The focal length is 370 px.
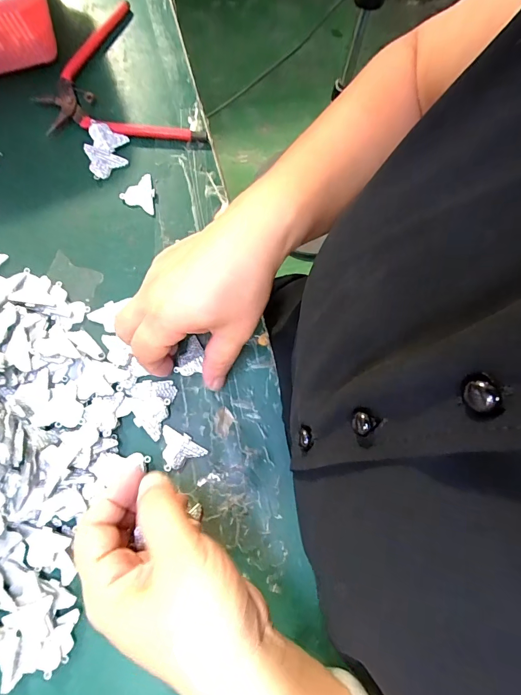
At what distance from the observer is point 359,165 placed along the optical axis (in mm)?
244

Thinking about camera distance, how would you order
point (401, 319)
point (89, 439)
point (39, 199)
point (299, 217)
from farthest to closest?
1. point (39, 199)
2. point (89, 439)
3. point (299, 217)
4. point (401, 319)

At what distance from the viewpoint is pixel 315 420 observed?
17.9 centimetres

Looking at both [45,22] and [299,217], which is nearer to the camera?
[299,217]

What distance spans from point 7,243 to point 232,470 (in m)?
0.251

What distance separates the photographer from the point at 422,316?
0.473 ft

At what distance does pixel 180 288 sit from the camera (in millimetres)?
212

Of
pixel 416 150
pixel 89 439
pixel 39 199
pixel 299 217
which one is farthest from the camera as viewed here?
pixel 39 199

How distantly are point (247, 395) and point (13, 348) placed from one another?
16.9cm

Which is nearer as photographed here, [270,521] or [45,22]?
[270,521]

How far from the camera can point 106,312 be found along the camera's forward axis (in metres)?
0.283

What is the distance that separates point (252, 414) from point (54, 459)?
5.36 inches

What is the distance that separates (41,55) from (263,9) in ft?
3.962

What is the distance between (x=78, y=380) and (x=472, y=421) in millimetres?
247

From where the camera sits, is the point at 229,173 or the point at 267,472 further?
the point at 229,173

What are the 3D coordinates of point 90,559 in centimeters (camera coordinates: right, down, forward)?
(-8.2, 10.3, 17.7)

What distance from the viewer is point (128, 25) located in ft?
1.131

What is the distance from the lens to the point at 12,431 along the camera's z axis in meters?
0.241

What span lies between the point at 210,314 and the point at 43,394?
0.139 m

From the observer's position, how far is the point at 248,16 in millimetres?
1176

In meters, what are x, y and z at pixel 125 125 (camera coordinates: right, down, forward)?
(-0.113, -0.186, 0.309)

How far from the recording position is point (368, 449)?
14.8 cm

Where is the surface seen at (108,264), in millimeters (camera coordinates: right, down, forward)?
(-121, -66, 295)
